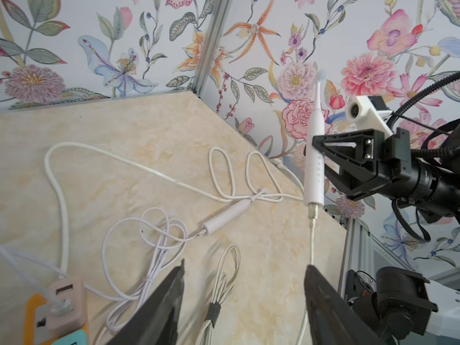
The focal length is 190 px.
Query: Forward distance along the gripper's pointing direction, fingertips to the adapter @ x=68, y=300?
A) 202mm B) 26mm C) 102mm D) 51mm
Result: D) 51mm
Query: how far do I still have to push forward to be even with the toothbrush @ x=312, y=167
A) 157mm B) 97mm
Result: A) 157mm
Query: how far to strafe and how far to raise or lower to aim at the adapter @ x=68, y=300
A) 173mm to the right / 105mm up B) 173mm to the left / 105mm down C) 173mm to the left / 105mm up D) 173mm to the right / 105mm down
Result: B) 173mm to the left / 105mm down
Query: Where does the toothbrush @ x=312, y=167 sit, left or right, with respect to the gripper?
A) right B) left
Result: A) right
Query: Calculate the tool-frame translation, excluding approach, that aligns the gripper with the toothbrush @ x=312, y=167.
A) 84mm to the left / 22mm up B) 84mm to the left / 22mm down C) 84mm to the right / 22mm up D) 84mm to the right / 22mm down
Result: D) 84mm to the right / 22mm down
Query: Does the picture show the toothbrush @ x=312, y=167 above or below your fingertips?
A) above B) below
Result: A) above
